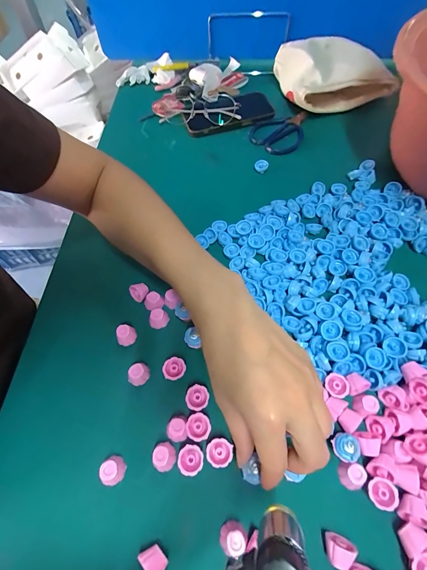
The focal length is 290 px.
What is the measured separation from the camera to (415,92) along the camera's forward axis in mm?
285

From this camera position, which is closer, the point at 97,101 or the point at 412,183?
the point at 412,183

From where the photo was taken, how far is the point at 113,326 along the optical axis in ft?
1.038

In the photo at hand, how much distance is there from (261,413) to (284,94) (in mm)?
546

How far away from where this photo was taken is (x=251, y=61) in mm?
582

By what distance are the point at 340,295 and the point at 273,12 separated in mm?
536

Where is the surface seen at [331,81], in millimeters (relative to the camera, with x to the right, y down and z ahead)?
(175, -302, 433)

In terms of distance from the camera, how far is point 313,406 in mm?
178

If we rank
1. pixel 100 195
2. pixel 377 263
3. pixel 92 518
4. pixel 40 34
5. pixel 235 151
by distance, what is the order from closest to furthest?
pixel 92 518
pixel 100 195
pixel 377 263
pixel 235 151
pixel 40 34

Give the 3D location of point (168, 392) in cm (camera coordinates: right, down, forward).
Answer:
(-4.1, 10.0, 26.9)

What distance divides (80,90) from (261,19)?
54.1 centimetres

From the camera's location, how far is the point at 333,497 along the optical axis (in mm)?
229

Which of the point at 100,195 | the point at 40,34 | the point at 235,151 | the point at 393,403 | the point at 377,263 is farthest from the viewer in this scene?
the point at 40,34

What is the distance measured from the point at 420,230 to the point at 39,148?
1.324ft

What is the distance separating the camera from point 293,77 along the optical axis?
48.9cm

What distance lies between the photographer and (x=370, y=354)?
0.271 metres

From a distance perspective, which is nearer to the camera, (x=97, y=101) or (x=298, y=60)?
(x=298, y=60)

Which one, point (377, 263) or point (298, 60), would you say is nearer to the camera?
point (377, 263)

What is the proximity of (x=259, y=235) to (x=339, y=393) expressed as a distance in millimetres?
184

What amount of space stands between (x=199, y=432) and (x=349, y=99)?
1.805ft

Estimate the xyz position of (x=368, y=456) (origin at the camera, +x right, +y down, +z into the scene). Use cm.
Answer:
(12.5, 13.8, 23.4)

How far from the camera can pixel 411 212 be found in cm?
36.0

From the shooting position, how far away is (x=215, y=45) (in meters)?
0.563
